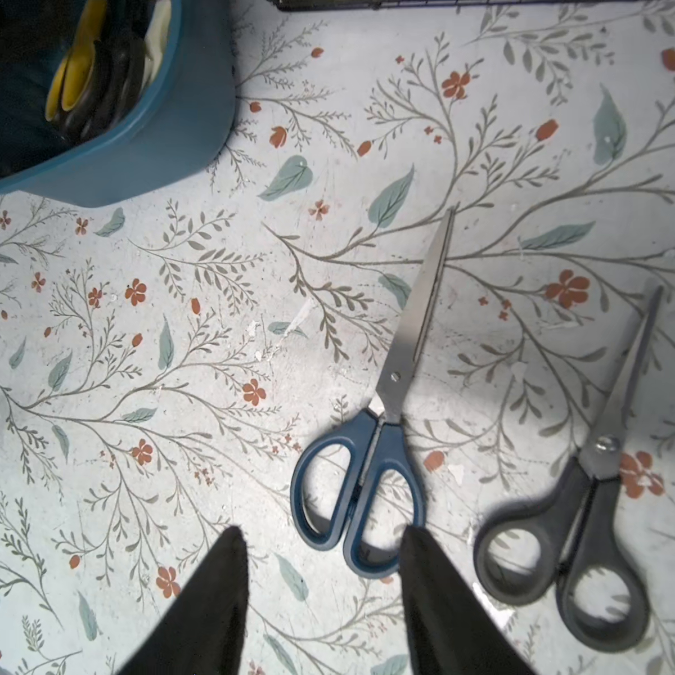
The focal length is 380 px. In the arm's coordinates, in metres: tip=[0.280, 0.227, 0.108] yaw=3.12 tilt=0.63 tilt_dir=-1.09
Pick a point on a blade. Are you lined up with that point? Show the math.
Blade: pixel (403, 352)
Going straight down, the gripper lands at: (393, 462)
Error right in the image ≈ 0.005 m
Error up in the image ≈ 0.048 m
Image right, in the arm's axes = (cos(yaw), sin(yaw)) = (cos(3.12), sin(3.12)) = (-1.000, 0.022)
Image up, in the arm's axes = (-sin(yaw), cos(yaw)) = (-0.022, -1.000)
Move = error right × image right + error up × image up = 0.005 × (-1.000, 0.022) + 0.048 × (-0.022, -1.000) = (-0.006, -0.048) m
Target = tip + move = (0.280, 0.227) + (-0.006, -0.048) = (0.274, 0.179) m
Distance to move = √((-0.006)² + (-0.048)²) = 0.048 m
Lined up (within 0.02 m)? 0.048 ≥ 0.02, so no
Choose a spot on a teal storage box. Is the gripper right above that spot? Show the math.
Teal storage box: pixel (9, 153)
Going straight down, the gripper lands at: (393, 462)
Error right in the image ≈ -0.236 m
Error up in the image ≈ 0.166 m
Image right, in the arm's axes = (cos(yaw), sin(yaw)) = (cos(3.12), sin(3.12)) = (-1.000, 0.022)
Image up, in the arm's axes = (-sin(yaw), cos(yaw)) = (-0.022, -1.000)
Move = error right × image right + error up × image up = -0.236 × (-1.000, 0.022) + 0.166 × (-0.022, -1.000) = (0.232, -0.171) m
Target = tip + move = (0.280, 0.227) + (0.232, -0.171) = (0.512, 0.056) m
Distance to move = √(0.232² + (-0.171)²) = 0.288 m
Lined up (within 0.02 m)? 0.288 ≥ 0.02, so no
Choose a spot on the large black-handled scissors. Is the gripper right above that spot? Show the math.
Large black-handled scissors: pixel (587, 488)
Going straight down, the gripper lands at: (393, 462)
Error right in the image ≈ 0.079 m
Error up in the image ≈ -0.004 m
Image right, in the arm's axes = (cos(yaw), sin(yaw)) = (cos(3.12), sin(3.12)) = (-1.000, 0.022)
Image up, in the arm's axes = (-sin(yaw), cos(yaw)) = (-0.022, -1.000)
Move = error right × image right + error up × image up = 0.079 × (-1.000, 0.022) + (-0.004) × (-0.022, -1.000) = (-0.079, 0.006) m
Target = tip + move = (0.280, 0.227) + (-0.079, 0.006) = (0.201, 0.233) m
Distance to move = √((-0.079)² + 0.006²) = 0.079 m
Lined up (within 0.02 m)? 0.079 ≥ 0.02, so no
